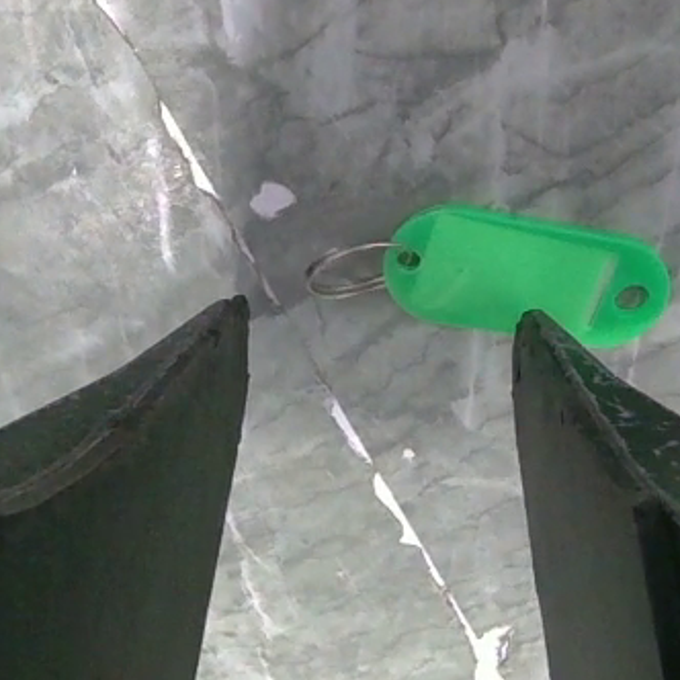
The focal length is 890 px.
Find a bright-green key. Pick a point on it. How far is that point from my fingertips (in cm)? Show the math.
Where the fingertips would meet: pixel (379, 322), depth ≈ 14.9 cm
Bright-green key: pixel (480, 265), depth ≈ 14.6 cm
Forward = object depth - fingertip depth = 14.6 - 14.9 = -0.3 cm
Right of the fingertips ≈ 1.7 cm
Down from the fingertips ≈ -1.0 cm
Distance = √(forward² + right² + down²) = √((-0.3)² + 1.7² + (-1.0)²) = 2.0 cm
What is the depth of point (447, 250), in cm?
14.5
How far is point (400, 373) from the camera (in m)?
0.163
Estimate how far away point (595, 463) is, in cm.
8.4
